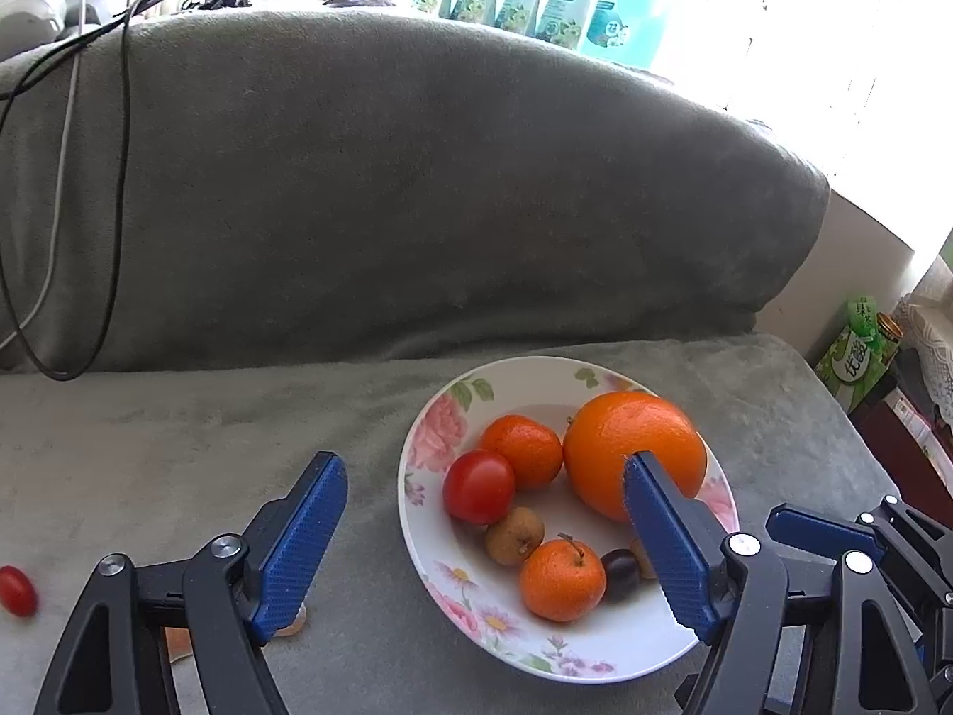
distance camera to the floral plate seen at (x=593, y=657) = 14cm.
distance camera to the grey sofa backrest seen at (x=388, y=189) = 21cm.
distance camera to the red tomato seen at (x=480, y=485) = 17cm.
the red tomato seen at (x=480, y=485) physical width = 3cm.
